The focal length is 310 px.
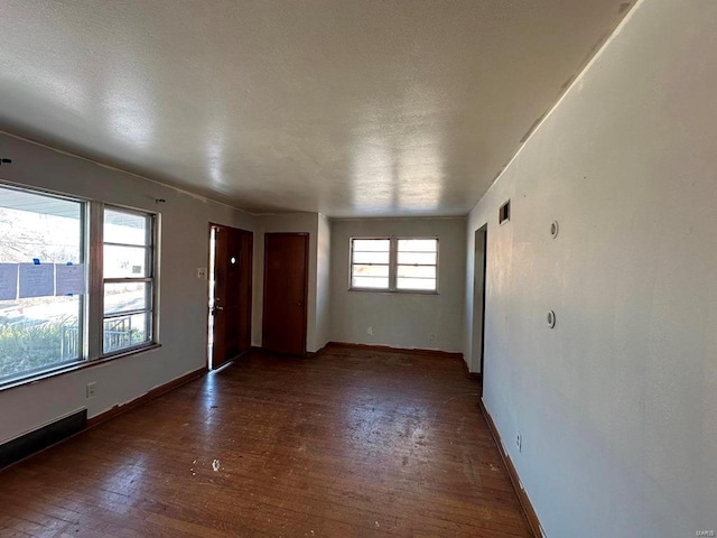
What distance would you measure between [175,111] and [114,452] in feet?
8.43

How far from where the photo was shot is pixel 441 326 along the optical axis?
211 inches

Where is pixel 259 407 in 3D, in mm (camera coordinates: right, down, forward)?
(-1048, 1462, 3303)

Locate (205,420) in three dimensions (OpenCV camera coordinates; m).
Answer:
(-1.46, 1.45, 2.98)

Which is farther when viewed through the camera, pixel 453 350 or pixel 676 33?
pixel 453 350

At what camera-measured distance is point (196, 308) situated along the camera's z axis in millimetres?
4070

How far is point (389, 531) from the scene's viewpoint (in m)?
1.77

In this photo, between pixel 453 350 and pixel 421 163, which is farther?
pixel 453 350

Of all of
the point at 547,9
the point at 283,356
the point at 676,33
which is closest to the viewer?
the point at 676,33

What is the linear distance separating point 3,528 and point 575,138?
3572 mm

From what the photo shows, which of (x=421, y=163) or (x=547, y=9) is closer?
(x=547, y=9)

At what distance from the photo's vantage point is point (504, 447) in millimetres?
2453

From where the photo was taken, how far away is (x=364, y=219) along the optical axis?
5.59 meters

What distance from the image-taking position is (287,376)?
4.27 metres

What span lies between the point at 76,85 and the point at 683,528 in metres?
2.77

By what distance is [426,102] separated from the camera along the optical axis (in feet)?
5.26

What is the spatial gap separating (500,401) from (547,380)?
1152 millimetres

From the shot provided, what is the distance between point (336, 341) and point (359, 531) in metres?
4.09

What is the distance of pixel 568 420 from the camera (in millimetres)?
1397

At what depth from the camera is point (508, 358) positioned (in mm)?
2438

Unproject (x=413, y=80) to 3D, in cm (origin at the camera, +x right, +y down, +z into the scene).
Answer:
(25, -86, 142)

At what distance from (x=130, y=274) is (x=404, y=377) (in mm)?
3500

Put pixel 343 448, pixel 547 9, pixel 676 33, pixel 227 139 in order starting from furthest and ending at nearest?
1. pixel 343 448
2. pixel 227 139
3. pixel 547 9
4. pixel 676 33
